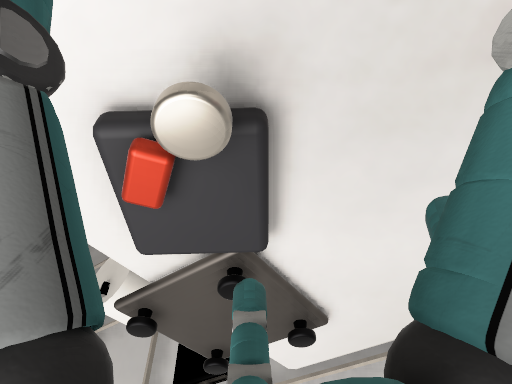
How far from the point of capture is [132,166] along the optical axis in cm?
25.5

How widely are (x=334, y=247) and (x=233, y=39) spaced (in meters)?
0.244

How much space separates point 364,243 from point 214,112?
254 millimetres

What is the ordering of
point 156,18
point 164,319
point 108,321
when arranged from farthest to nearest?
point 108,321
point 164,319
point 156,18

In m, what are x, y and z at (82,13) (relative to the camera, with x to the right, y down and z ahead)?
(-0.111, -0.114, 0.234)

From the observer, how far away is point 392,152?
1.023 feet

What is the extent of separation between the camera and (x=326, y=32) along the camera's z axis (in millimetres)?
244

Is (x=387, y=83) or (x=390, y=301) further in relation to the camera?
(x=390, y=301)

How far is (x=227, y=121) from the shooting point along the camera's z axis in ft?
0.695

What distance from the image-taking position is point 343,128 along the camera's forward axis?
295 mm

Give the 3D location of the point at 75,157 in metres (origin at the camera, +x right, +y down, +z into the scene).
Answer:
(-0.153, -0.029, 0.310)

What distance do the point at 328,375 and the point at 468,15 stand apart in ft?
1.947

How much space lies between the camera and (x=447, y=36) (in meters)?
0.247

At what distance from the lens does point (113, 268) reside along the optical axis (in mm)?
640

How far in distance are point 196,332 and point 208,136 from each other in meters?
0.356

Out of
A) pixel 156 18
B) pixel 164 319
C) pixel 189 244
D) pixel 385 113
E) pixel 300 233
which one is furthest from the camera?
pixel 164 319

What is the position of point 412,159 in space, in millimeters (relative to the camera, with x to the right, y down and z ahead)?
(136, -28, 317)

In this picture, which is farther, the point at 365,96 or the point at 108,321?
the point at 108,321

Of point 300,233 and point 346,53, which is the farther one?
point 300,233

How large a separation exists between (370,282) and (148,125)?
32.3 centimetres

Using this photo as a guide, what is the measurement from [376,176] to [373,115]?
65 millimetres

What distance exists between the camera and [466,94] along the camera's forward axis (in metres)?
0.276

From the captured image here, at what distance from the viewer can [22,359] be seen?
0.127 ft
